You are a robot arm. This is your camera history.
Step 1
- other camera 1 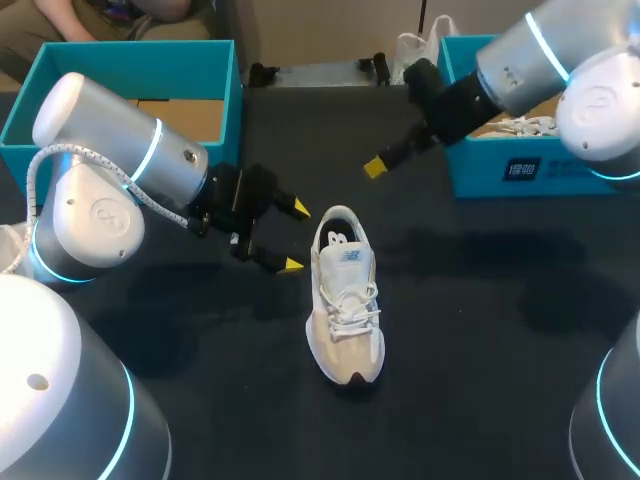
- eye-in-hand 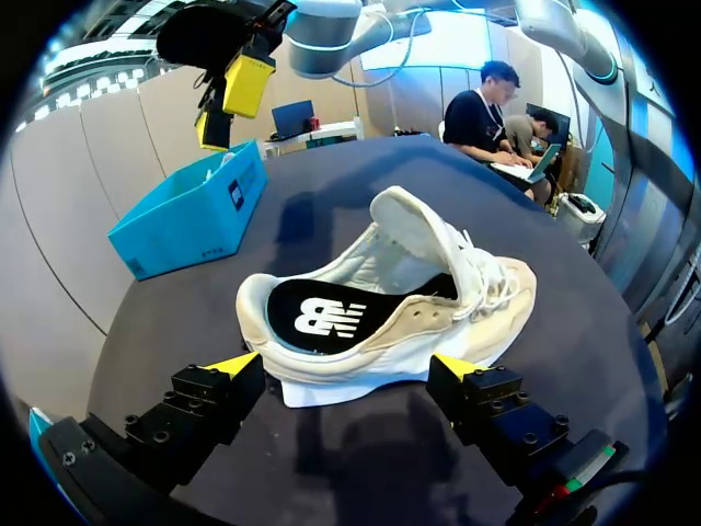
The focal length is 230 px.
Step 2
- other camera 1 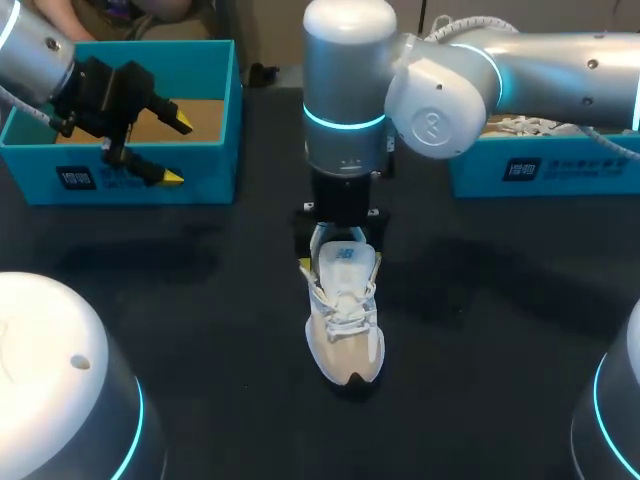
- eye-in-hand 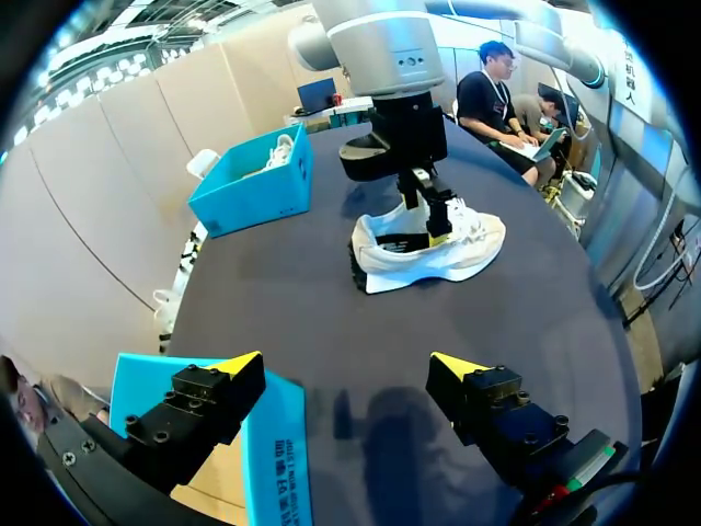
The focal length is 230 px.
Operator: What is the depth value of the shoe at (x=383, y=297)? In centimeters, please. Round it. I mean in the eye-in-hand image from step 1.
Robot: 19
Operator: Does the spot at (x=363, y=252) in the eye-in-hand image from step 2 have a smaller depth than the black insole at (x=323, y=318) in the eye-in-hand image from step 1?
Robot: No.
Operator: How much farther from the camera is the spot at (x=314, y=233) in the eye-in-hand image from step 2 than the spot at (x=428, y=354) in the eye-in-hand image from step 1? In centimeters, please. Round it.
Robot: 35
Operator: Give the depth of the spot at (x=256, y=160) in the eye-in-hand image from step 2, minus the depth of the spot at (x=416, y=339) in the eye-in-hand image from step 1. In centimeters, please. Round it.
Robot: 62
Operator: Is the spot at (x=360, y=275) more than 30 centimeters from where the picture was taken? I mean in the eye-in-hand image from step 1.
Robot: No.
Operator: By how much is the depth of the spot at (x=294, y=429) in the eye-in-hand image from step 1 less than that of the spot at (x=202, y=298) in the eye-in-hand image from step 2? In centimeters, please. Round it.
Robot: 28
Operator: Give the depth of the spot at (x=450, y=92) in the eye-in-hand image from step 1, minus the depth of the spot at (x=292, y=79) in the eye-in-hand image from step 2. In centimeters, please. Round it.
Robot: -31
